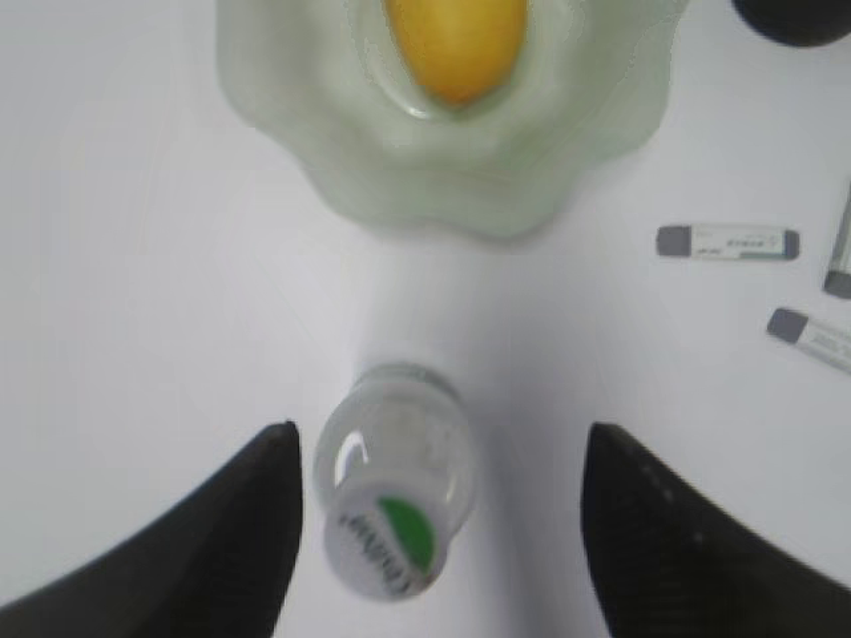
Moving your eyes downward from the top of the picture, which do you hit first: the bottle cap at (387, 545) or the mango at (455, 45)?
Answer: the mango
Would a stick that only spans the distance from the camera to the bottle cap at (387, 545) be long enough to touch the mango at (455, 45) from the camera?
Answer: no
